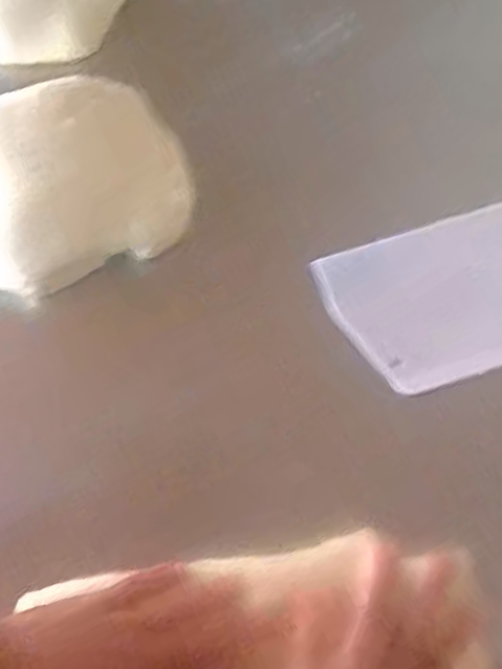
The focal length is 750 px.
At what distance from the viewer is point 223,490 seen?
0.65 metres

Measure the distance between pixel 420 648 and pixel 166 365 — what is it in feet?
0.94

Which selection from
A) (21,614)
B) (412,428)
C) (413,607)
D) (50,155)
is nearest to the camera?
(21,614)

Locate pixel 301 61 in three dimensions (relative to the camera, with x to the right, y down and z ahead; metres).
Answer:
(0.043, -0.230, 0.639)

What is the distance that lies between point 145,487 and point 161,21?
1.277 ft

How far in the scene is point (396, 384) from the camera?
568mm

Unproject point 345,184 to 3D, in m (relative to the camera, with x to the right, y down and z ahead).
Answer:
(0.080, -0.127, 0.638)

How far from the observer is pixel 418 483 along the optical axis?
69.9cm

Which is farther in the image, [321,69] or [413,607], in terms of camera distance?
[321,69]

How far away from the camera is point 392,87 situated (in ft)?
2.10

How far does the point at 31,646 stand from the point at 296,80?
47.5cm

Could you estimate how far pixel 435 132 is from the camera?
640 mm

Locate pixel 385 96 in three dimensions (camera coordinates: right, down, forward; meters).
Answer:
(0.113, -0.200, 0.639)

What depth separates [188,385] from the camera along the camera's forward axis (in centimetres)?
62.6

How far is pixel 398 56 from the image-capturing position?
0.64m

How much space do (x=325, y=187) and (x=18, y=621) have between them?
0.41 meters

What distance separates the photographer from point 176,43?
0.63 metres

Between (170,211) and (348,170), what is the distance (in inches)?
6.52

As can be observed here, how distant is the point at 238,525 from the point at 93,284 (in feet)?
0.80

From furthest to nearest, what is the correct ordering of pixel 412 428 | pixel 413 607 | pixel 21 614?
pixel 412 428
pixel 413 607
pixel 21 614

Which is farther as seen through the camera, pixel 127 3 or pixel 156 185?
pixel 127 3

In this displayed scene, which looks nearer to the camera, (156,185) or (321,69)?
(156,185)

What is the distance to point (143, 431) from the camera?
61.8 centimetres
